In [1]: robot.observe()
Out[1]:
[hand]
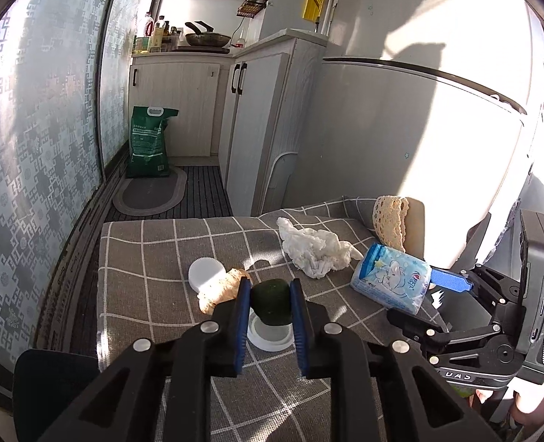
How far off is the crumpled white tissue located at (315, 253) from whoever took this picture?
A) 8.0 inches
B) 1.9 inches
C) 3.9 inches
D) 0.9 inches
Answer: A) 8.0 inches
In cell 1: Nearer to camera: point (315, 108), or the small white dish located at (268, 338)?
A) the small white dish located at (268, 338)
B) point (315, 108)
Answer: A) the small white dish located at (268, 338)
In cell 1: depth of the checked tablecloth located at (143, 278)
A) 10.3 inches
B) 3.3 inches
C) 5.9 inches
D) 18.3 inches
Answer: C) 5.9 inches
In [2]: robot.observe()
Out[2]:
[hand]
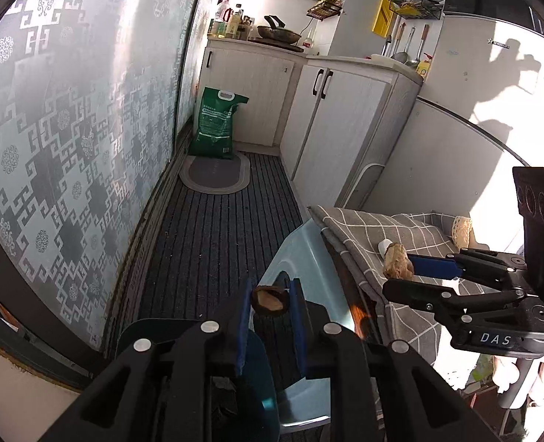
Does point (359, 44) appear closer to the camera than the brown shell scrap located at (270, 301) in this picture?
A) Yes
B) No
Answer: B) No
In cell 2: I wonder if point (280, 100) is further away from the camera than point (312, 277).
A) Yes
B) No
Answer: A) Yes
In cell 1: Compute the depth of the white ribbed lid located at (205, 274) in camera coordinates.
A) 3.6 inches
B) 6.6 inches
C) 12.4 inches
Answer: B) 6.6 inches
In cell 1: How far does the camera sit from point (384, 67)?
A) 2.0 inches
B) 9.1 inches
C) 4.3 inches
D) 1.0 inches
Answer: B) 9.1 inches
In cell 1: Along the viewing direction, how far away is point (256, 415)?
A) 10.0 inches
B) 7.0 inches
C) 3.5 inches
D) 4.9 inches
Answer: C) 3.5 inches
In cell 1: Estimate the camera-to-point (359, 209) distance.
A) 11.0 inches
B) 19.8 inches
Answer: A) 11.0 inches
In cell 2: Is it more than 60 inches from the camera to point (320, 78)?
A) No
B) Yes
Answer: A) No
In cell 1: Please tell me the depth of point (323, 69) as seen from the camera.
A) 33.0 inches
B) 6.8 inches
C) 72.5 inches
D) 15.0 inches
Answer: D) 15.0 inches
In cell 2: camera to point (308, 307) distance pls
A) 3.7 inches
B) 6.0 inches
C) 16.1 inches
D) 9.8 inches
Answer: A) 3.7 inches
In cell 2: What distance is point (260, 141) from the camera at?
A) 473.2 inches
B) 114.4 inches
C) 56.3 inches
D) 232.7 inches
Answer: C) 56.3 inches
